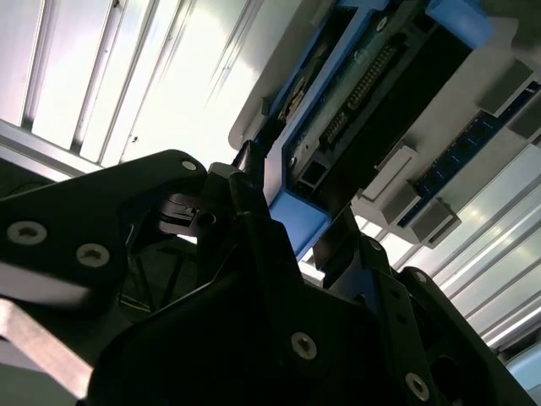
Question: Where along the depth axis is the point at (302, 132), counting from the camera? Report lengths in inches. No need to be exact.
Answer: 5

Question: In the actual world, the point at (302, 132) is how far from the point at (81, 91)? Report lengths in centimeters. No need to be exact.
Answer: 21

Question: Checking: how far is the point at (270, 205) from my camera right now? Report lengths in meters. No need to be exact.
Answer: 0.12

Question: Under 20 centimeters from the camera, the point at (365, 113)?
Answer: Yes.

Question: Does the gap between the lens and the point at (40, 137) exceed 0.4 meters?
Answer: No.

